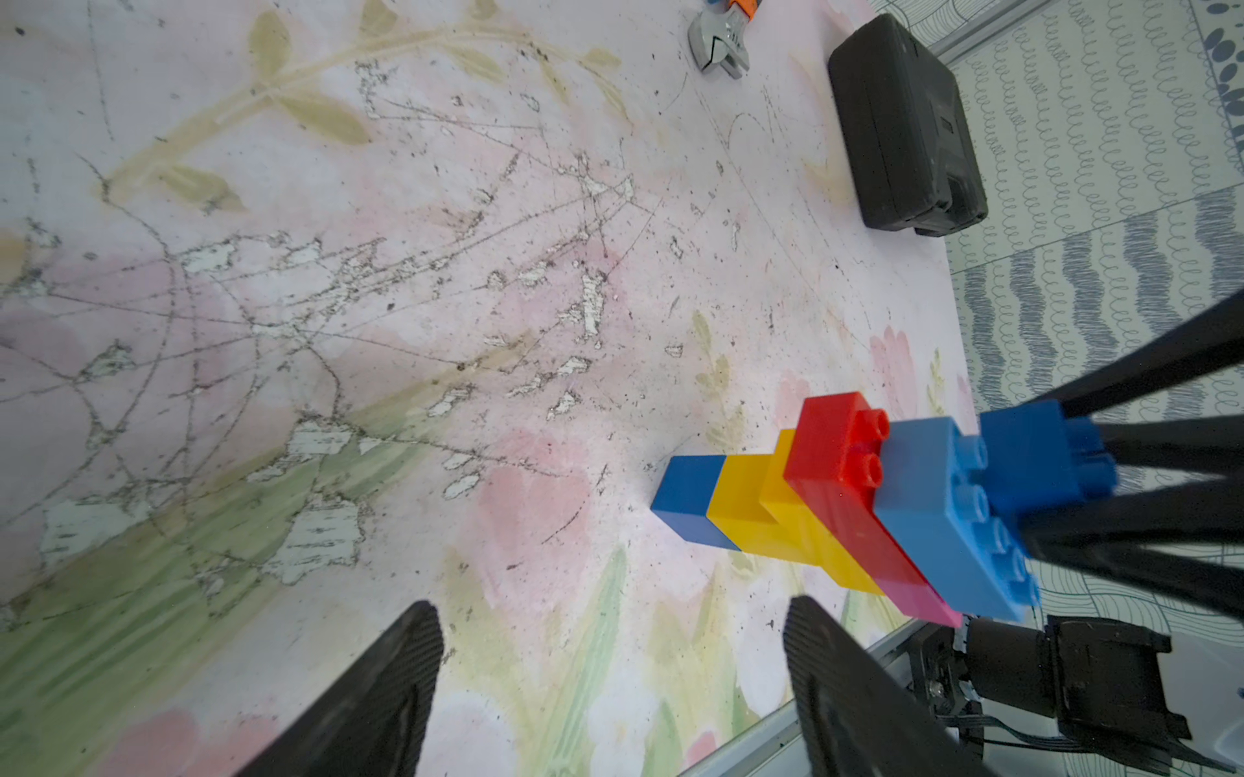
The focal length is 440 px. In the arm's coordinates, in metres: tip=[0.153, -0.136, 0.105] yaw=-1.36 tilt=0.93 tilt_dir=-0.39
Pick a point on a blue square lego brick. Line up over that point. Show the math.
Blue square lego brick: pixel (930, 506)
Going straight down, the gripper lands at: (464, 568)
Error right in the image ≈ 0.084 m
Error up in the image ≈ 0.023 m
Image right, in the arm's axes = (cos(yaw), sin(yaw)) = (cos(-1.36), sin(-1.36)) = (0.209, -0.978)
Image up, in the arm's axes = (-sin(yaw), cos(yaw)) = (0.978, 0.209)
Move = error right × image right + error up × image up = 0.084 × (0.209, -0.978) + 0.023 × (0.978, 0.209) = (0.040, -0.077) m
Target = tip + move = (0.153, -0.136) + (0.040, -0.077) = (0.193, -0.213) m
Length of the move = √(0.040² + (-0.077)²) = 0.087 m
Lined up already (within 0.02 m)? 0.087 ≥ 0.02, so no
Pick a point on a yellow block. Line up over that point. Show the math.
Yellow block: pixel (745, 522)
Going straight down, the gripper lands at: (464, 568)
Error right in the image ≈ 0.098 m
Error up in the image ≈ 0.016 m
Image right, in the arm's axes = (cos(yaw), sin(yaw)) = (cos(-1.36), sin(-1.36)) = (0.209, -0.978)
Image up, in the arm's axes = (-sin(yaw), cos(yaw)) = (0.978, 0.209)
Move = error right × image right + error up × image up = 0.098 × (0.209, -0.978) + 0.016 × (0.978, 0.209) = (0.036, -0.092) m
Target = tip + move = (0.153, -0.136) + (0.036, -0.092) = (0.189, -0.228) m
Length of the move = √(0.036² + (-0.092)²) = 0.099 m
Lined up already (within 0.02 m)? 0.099 ≥ 0.02, so no
